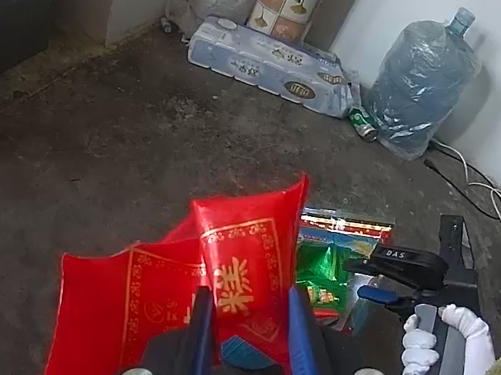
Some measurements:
[request] Assuming the box at <303, 74> stays put, should the green packet be carried down or up in the picture to reach it?
[reply] up
[request] To get to the box at <303, 74>, which way along the depth axis does the green packet move, closer to the camera or farther from it?
[reply] farther
